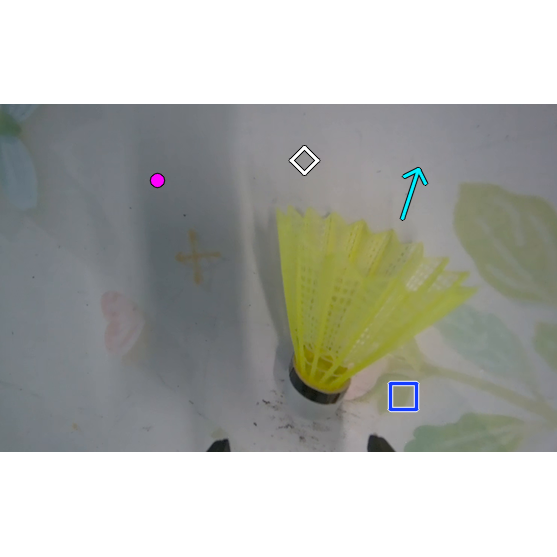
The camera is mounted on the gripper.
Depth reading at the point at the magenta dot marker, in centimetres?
14

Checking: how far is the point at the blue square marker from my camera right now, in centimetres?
11

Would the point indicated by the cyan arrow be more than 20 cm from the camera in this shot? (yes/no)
No

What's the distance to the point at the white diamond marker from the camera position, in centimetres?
12

